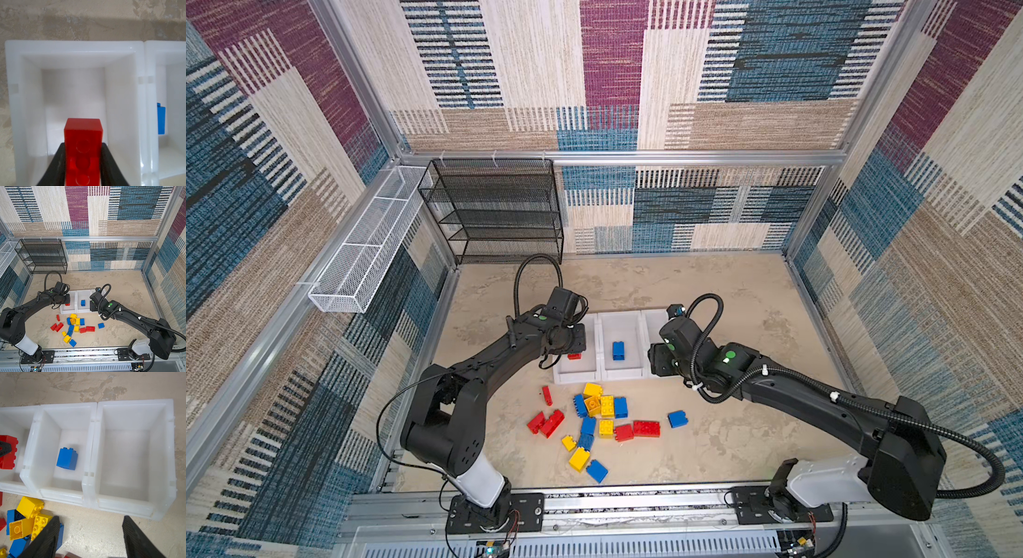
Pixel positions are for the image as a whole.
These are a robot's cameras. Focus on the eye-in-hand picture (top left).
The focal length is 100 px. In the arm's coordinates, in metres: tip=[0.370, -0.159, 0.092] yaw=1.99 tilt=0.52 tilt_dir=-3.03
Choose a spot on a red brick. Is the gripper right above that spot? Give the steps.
Red brick: at (83, 128)
Where the gripper would land: (83, 150)
Gap right in the image ≈ -0.004 m
Gap up in the image ≈ 0.024 m
Image right, in the arm's axes = (cos(yaw), sin(yaw)) = (cos(1.99), sin(1.99)) = (-0.407, 0.913)
Image up, in the arm's axes = (-sin(yaw), cos(yaw)) = (-0.913, -0.407)
Move = gap right * image right + gap up * image up = -0.004 * (-0.407, 0.913) + 0.024 * (-0.913, -0.407) = (-0.020, -0.013) m
Target = tip + move = (0.370, -0.159) + (-0.020, -0.013) = (0.350, -0.172) m
Distance to move = sqrt((-0.020)^2 + (-0.013)^2) = 0.024 m
Lined up (within 0.02 m)? 0.024 >= 0.02, so no
